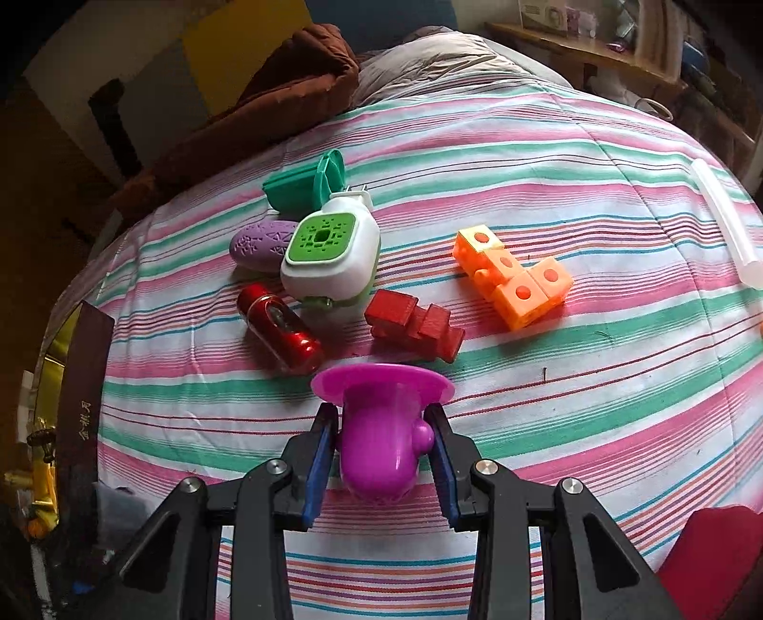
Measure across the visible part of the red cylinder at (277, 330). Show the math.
Physical span ≈ 2.5 cm
Endpoints: (263, 343), (297, 314)
Span in pixels = √((297 - 263)² + (343 - 314)²) = 45 px
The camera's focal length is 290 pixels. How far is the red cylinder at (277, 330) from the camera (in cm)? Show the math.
Depth = focal length · physical span / span in pixels = 290 · 2.5 / 45 = 16.1 cm
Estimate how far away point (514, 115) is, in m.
0.216
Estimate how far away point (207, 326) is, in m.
0.193
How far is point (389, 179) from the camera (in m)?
0.210
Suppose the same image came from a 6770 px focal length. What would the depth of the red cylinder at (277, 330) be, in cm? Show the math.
Depth = focal length · physical span / span in pixels = 6770 · 2.5 / 45 = 376.1 cm
